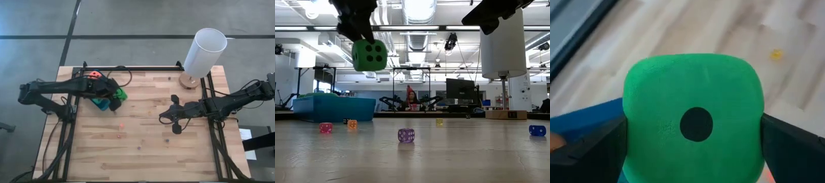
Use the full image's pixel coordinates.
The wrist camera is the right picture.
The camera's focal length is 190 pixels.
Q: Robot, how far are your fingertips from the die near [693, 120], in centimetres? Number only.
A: 1.3
